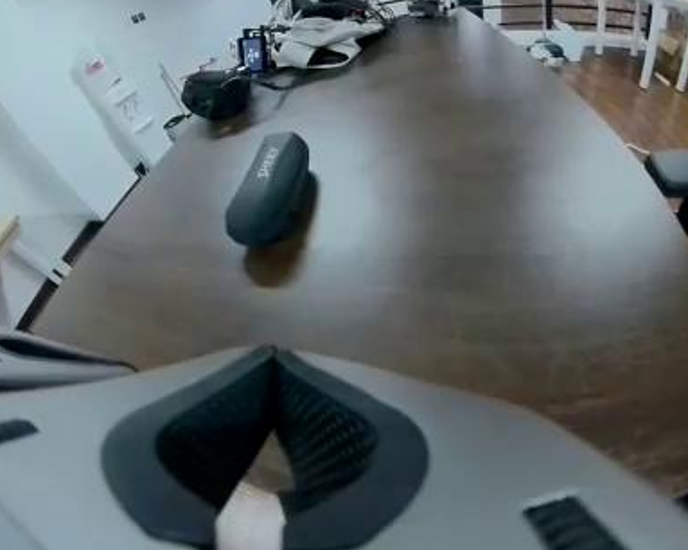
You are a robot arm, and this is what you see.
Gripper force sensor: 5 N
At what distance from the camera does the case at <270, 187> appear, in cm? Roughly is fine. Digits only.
24

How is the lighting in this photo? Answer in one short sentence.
The room is brightly lit, with pale reflections on the tabletop.

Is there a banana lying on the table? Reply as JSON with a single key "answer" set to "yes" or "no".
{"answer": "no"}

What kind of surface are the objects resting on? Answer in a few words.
A dark brown wooden table

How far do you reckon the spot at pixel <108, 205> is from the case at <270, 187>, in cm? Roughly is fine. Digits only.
227

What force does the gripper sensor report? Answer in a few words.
5 N

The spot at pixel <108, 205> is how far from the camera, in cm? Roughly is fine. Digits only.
159

